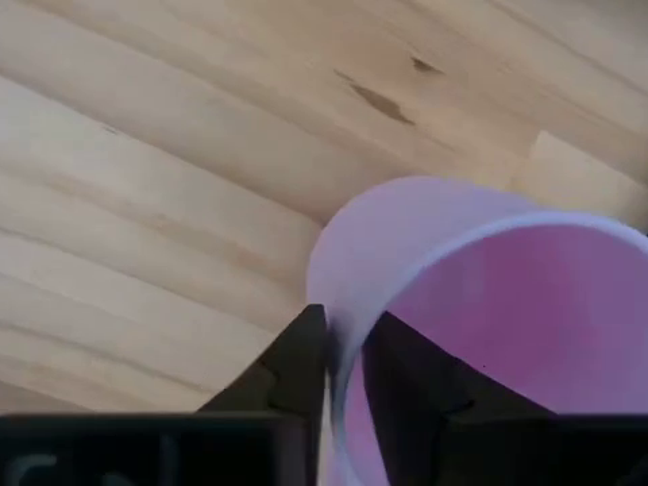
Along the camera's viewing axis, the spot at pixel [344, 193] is 0.18 meters out.
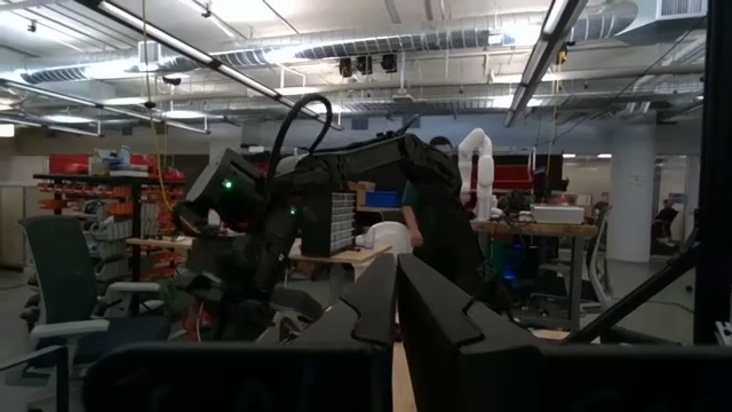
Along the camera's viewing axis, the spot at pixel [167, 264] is 3.28 meters out.
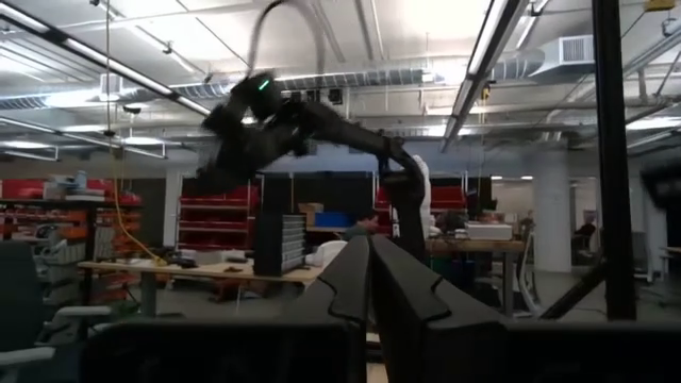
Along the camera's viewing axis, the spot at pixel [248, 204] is 4.21 meters out.
